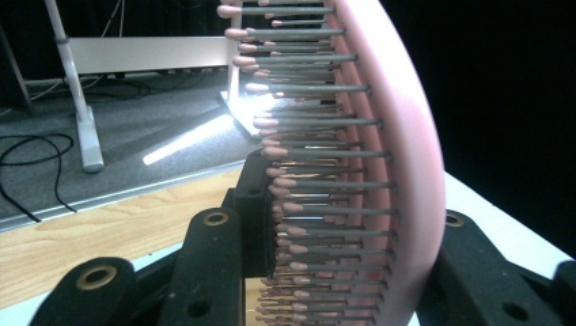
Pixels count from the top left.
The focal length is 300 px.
- dist the spot at pixel (224,239) to the pink hairbrush seen at (379,169) (m): 0.037
- dist the spot at pixel (37,93) to the spot at pixel (159,251) (m): 1.786
- dist the spot at pixel (160,99) to the spot at pixel (182,79) (m): 0.310
